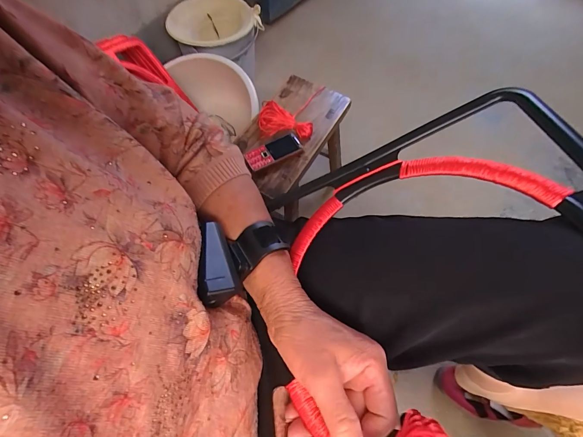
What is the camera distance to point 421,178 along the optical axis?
300mm

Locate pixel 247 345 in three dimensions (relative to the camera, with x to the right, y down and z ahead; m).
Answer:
(-0.039, 0.114, 0.273)

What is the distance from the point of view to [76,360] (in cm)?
16.3

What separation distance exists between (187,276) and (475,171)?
0.260 m

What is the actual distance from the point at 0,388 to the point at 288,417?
0.195 metres

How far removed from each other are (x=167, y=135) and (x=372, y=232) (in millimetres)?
225

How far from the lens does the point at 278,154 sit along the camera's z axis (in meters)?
0.701

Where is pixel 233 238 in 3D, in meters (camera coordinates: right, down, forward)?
(-0.055, 0.020, 0.291)

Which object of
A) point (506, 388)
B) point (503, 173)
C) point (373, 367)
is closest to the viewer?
point (373, 367)

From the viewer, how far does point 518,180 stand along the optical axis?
250 millimetres

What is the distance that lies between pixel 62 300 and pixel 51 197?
0.057 meters

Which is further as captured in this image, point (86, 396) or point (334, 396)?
point (334, 396)

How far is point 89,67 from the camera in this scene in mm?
237

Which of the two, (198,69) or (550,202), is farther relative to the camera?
(198,69)

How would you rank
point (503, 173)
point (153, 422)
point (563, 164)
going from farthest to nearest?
point (563, 164) → point (503, 173) → point (153, 422)

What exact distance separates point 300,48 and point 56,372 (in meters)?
1.598

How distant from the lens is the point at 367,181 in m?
0.325

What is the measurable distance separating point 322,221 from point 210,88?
834 mm

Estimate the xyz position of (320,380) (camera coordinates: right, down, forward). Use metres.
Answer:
(0.020, 0.115, 0.216)

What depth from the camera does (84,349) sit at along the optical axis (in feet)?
0.547

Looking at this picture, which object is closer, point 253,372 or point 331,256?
point 253,372

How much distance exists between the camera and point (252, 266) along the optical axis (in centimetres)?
27.4

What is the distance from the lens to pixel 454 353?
255 millimetres
